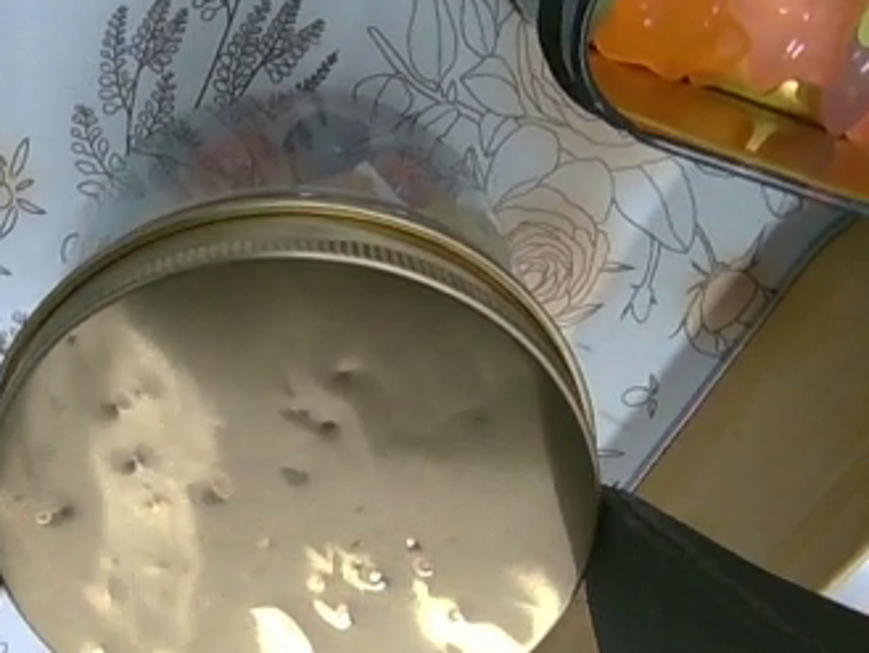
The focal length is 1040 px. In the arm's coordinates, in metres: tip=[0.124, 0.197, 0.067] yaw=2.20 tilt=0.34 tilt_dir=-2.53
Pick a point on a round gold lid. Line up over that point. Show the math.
Round gold lid: pixel (289, 461)
Spot straight below the gripper: (292, 512)
Offset right in the image ≈ -0.001 m
Offset up in the image ≈ 0.018 m
Image right, in the arm's axes = (cos(yaw), sin(yaw)) = (cos(2.20), sin(2.20)) = (-0.589, 0.808)
Image up, in the arm's axes = (-sin(yaw), cos(yaw)) = (-0.808, -0.589)
Move = offset right * image right + offset up * image up = -0.001 * (-0.589, 0.808) + 0.018 * (-0.808, -0.589) = (-0.014, -0.011) m
Goal = tip + move = (0.124, 0.197) + (-0.014, -0.011) = (0.110, 0.186) m
Length of the move = sqrt((-0.014)^2 + (-0.011)^2) = 0.018 m
Lined up before moving (within 0.02 m)? 0.018 < 0.02, so yes
